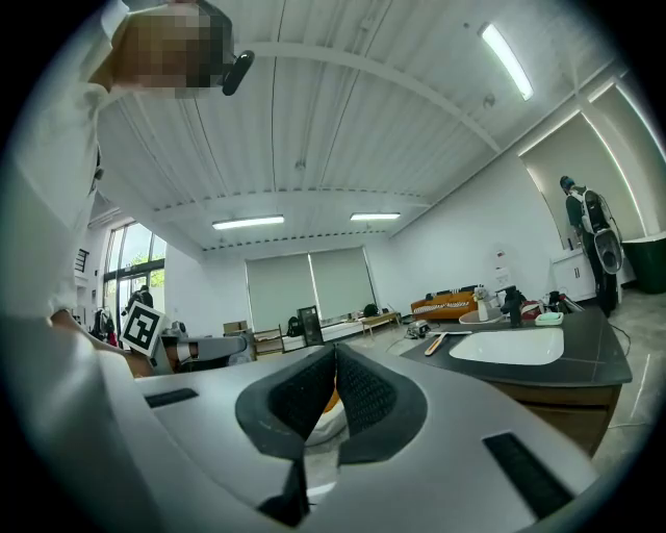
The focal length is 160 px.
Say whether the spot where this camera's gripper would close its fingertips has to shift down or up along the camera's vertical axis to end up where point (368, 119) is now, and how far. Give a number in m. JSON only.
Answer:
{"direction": "up", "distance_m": 1.711}

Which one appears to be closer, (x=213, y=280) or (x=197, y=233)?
(x=197, y=233)

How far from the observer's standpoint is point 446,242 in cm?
329.8

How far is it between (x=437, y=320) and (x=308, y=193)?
4024 millimetres

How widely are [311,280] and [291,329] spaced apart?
1410 millimetres

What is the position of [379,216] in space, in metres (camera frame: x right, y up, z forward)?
(0.858, 0.993, 3.123)

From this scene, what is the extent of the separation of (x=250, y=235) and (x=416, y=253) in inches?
176.51

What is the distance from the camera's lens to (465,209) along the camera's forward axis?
105.96 inches

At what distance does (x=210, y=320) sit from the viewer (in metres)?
3.112

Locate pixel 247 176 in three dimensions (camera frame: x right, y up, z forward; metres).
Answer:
(-1.255, 1.207, 1.822)

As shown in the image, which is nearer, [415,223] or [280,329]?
[280,329]

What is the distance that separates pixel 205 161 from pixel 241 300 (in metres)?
3.153

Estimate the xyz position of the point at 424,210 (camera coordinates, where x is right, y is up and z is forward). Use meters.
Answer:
(2.204, 1.357, 3.610)

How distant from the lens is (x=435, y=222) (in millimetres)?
3513

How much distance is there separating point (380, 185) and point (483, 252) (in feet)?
8.123

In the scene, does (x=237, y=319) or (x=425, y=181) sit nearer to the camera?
(x=425, y=181)

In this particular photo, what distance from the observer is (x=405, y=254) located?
4720 mm

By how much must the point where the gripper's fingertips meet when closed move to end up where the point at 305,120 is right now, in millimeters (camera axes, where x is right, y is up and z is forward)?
(-338, 1574, 1188)

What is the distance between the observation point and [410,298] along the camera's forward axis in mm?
4702

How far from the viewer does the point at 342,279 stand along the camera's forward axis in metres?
4.616

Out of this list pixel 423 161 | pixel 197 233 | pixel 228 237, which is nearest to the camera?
pixel 423 161

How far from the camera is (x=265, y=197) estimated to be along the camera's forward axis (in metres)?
2.264

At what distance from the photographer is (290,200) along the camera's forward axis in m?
2.382

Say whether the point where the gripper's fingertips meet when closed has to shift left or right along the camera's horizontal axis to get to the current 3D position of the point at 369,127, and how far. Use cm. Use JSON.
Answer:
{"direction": "right", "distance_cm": 39.0}

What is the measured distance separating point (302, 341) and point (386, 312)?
7.620 feet

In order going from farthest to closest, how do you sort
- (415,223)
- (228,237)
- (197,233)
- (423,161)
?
(415,223), (228,237), (197,233), (423,161)

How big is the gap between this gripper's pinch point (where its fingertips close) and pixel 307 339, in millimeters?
3456
